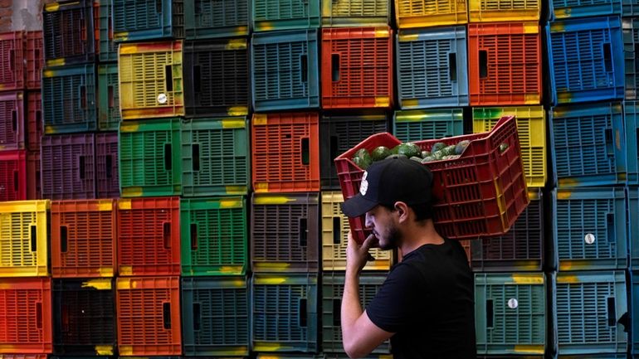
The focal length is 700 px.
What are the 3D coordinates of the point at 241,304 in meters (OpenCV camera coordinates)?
(-0.62, 0.99, 5.55)

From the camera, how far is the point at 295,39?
5500 millimetres

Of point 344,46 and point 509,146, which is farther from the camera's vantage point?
point 344,46

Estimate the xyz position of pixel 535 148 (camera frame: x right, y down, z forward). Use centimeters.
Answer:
(163, -23, 530)

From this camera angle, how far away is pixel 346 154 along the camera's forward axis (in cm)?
364

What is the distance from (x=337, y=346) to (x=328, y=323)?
0.62 ft

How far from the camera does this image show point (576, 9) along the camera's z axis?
5.23 meters

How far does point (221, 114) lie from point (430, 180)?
3104 millimetres

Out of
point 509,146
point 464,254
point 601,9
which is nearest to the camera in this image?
point 464,254

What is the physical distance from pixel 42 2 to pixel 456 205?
5.48m

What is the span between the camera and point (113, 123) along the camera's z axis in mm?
6039

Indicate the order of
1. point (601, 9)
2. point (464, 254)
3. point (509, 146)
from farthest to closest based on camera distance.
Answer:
point (601, 9)
point (509, 146)
point (464, 254)

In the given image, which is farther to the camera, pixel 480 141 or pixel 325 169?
pixel 325 169

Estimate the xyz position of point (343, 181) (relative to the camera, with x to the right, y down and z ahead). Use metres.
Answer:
(0.12, 0.01, 3.54)

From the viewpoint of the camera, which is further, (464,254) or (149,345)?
(149,345)

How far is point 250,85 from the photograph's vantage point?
5621 mm

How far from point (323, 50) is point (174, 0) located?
132 centimetres

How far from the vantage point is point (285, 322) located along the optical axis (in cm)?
545

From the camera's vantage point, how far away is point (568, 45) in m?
5.24

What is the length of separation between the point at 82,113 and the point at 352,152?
3250 millimetres

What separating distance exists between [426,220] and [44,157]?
4305mm

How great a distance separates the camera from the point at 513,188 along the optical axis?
362 cm

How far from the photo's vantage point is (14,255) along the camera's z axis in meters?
5.89
